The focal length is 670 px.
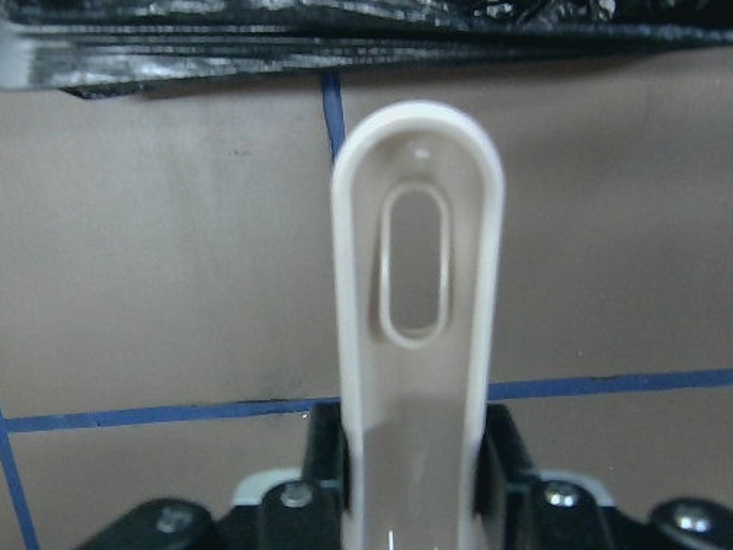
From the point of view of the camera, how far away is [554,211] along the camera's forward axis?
0.341m

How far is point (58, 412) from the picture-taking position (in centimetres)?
40.2

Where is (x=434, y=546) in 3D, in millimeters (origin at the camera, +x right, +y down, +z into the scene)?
(17, 67, 165)

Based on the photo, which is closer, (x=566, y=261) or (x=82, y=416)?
(x=566, y=261)

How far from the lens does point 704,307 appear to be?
346 millimetres

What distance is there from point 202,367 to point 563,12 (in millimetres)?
260

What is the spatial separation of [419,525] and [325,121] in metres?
0.230

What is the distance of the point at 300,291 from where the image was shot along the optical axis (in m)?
0.363

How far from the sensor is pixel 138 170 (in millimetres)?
365

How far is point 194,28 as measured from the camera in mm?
289

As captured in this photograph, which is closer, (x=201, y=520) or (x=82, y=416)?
(x=201, y=520)

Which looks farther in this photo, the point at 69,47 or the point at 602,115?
the point at 602,115

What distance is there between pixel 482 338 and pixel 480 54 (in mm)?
210

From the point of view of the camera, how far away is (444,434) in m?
0.155

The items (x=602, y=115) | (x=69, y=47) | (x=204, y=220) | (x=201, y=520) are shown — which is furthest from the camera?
(x=204, y=220)

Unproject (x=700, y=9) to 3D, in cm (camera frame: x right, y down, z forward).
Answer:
(14.8, -11.8, 30.2)

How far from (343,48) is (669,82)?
15.7 cm

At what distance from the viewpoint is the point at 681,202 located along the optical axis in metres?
0.336

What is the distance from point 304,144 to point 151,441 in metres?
0.197

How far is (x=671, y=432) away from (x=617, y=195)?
0.134 meters

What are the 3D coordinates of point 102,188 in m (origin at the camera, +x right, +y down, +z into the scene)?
(-0.146, -0.048, 0.370)

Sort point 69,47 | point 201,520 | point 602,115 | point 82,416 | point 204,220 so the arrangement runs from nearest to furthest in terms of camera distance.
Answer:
point 201,520 → point 69,47 → point 602,115 → point 204,220 → point 82,416

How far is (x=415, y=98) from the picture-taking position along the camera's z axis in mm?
343
